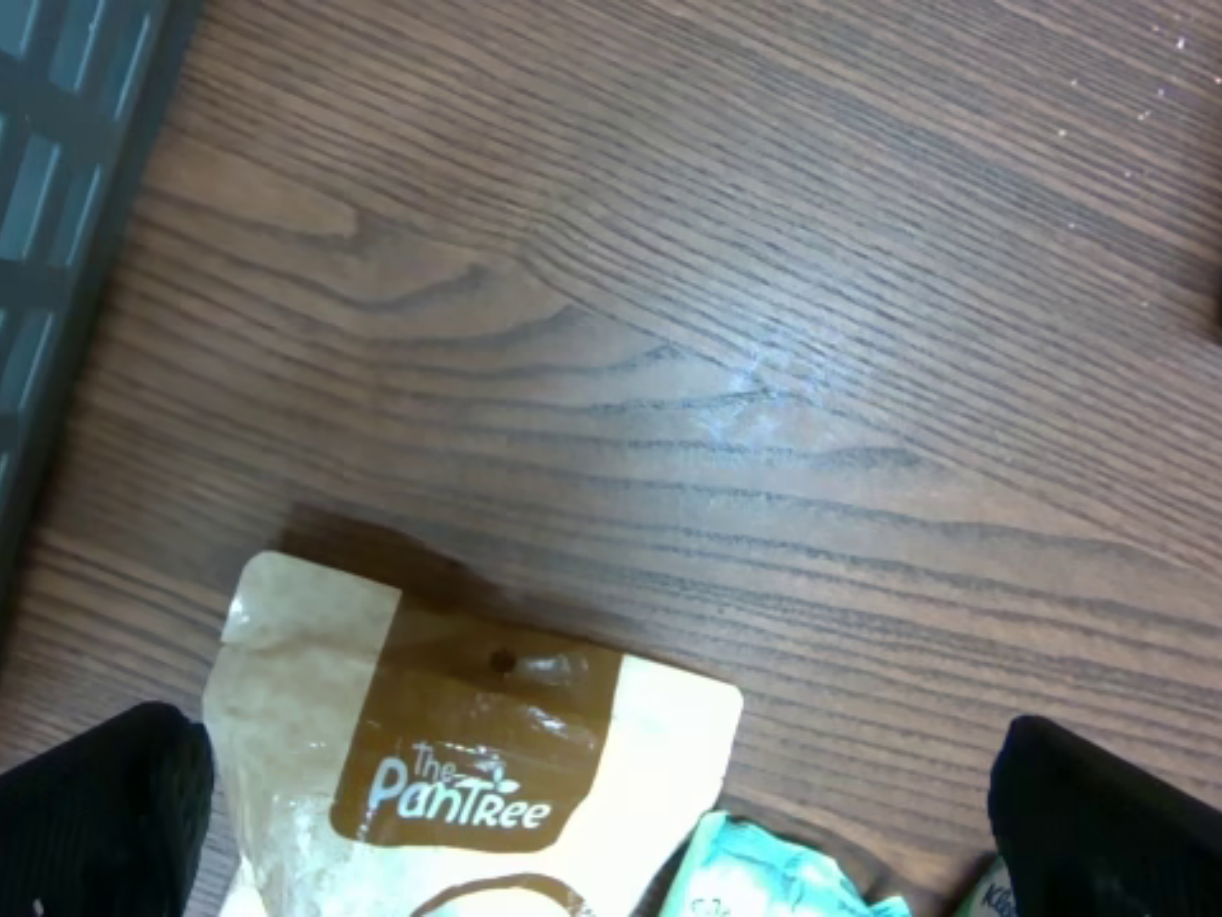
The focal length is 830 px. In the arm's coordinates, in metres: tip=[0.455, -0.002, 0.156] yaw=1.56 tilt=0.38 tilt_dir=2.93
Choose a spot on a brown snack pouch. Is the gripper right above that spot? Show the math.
Brown snack pouch: pixel (472, 762)
Going straight down, the gripper lands at: (546, 528)
Gap right in the image ≈ -0.021 m
Gap up in the image ≈ -0.060 m
Image right, in the arm's axes = (cos(yaw), sin(yaw)) = (cos(1.56), sin(1.56)) = (0.011, 1.000)
Image up, in the arm's axes = (-sin(yaw), cos(yaw)) = (-1.000, 0.011)
Move = gap right × image right + gap up × image up = -0.021 × (0.011, 1.000) + (-0.060) × (-1.000, 0.011) = (0.060, -0.022) m
Target = tip + move = (0.455, -0.002) + (0.060, -0.022) = (0.515, -0.024) m
Distance to move = √(0.060² + (-0.022)²) = 0.064 m
Lined up (within 0.02 m)? 0.064 ≥ 0.02, so no
